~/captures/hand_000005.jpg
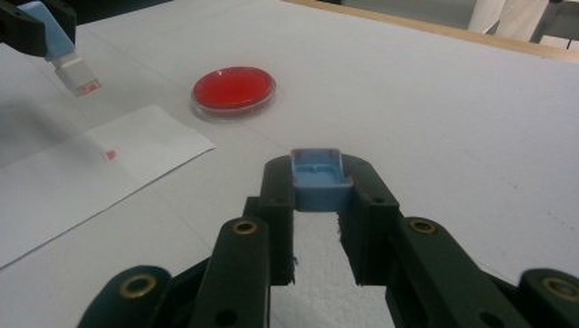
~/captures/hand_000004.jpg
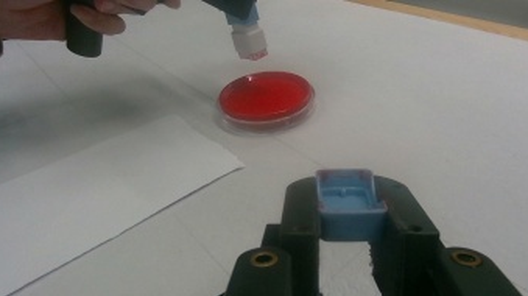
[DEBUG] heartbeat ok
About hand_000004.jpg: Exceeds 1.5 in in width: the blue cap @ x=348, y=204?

no

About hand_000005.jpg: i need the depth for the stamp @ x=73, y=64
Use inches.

The distance between the camera and the stamp @ x=73, y=64 comes out to 7.5 in.

